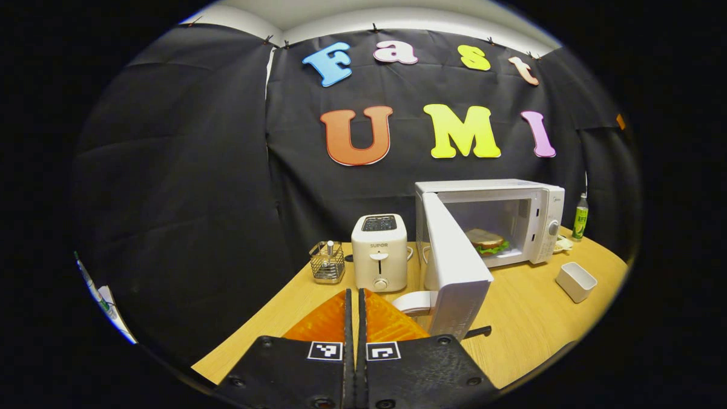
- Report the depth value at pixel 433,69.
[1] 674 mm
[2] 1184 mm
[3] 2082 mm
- [1] 674 mm
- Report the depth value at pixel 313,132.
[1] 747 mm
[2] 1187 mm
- [1] 747 mm
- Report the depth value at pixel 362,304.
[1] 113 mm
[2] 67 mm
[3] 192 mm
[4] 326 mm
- [1] 113 mm
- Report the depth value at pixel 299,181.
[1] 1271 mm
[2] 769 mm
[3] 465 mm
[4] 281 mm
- [2] 769 mm
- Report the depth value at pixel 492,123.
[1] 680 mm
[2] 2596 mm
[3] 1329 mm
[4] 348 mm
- [1] 680 mm
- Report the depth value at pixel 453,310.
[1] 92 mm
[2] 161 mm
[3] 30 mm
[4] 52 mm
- [1] 92 mm
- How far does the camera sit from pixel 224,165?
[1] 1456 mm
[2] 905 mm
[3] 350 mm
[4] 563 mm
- [4] 563 mm
